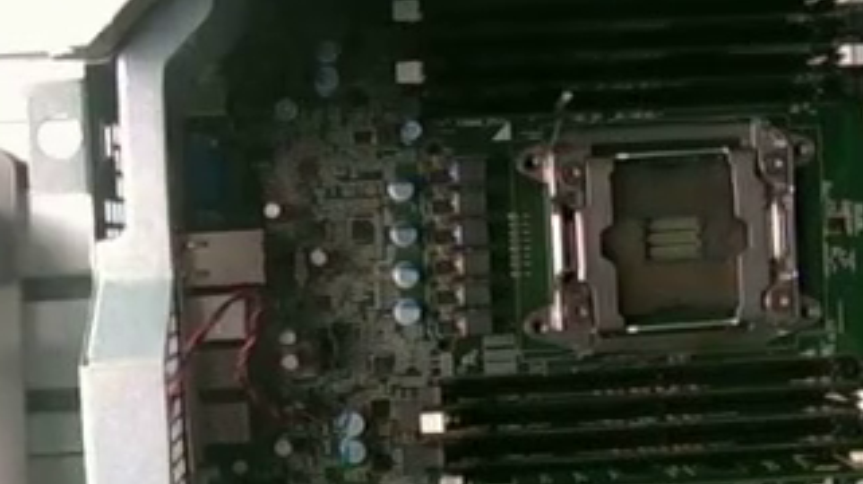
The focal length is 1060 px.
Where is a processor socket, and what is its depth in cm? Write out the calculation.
Pixel: (673, 216)
Endpoints: (549, 241), (793, 232)
Span in the image = sqrt((793 - 549)**2 + (241 - 232)**2) = 244 px
Physical span ~ 8.4 cm
Depth = focal length * physical span / span in the image = 1060 * 8.4 / 244 = 36.5 cm
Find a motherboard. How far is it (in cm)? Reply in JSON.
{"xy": [638, 369], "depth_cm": 36.0}
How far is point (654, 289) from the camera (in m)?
0.359
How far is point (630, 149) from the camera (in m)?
0.359
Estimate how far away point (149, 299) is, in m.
0.218
